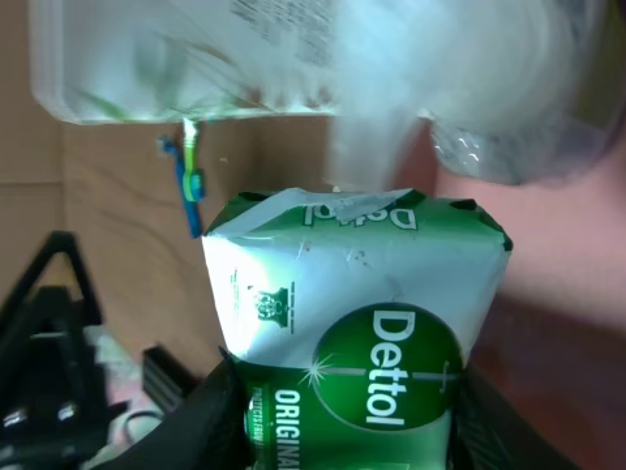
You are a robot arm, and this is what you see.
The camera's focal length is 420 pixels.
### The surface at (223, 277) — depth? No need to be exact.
7 cm

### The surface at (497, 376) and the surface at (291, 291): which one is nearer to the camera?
The surface at (291, 291)

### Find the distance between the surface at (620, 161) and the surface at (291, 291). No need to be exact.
19 cm

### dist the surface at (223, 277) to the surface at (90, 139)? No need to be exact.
68 cm

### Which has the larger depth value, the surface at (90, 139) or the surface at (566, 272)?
The surface at (90, 139)

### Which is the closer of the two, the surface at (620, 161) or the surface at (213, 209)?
The surface at (620, 161)

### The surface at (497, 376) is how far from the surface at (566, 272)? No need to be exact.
8 cm

